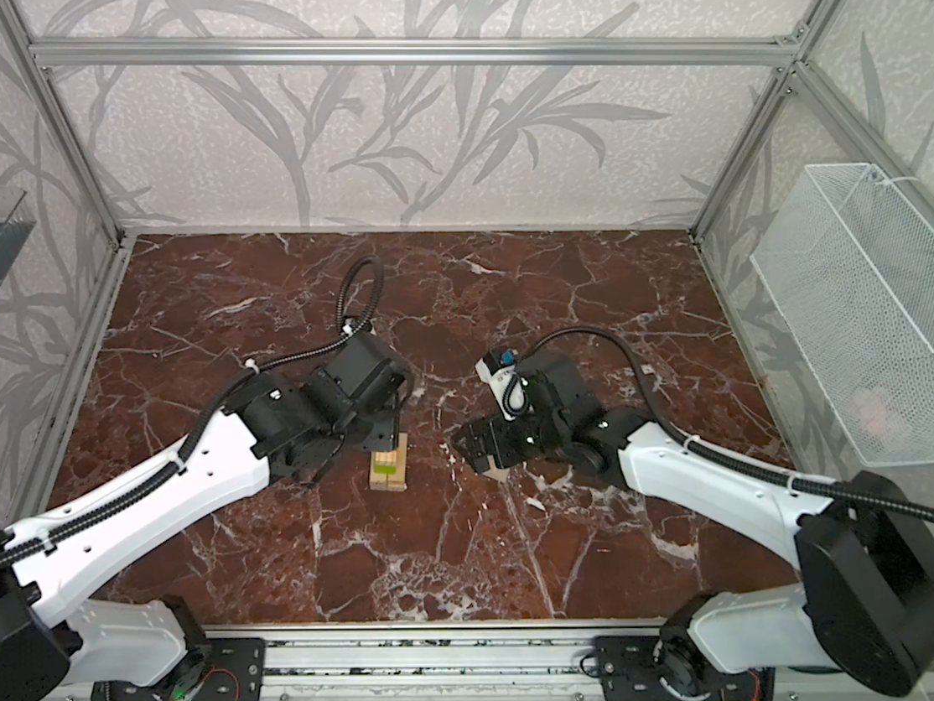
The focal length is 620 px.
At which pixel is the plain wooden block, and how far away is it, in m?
(379, 481), 0.884 m
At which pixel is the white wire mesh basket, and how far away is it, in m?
(908, 353), 0.648 m
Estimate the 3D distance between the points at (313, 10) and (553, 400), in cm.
66.9
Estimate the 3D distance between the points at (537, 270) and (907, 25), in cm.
62.4
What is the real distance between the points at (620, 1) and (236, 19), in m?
0.587
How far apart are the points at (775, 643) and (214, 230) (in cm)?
109.5
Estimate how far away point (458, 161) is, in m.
1.162
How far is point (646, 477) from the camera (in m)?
0.599
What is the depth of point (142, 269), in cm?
118.2
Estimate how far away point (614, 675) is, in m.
0.747
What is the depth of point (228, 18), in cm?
94.7
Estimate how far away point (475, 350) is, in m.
1.065
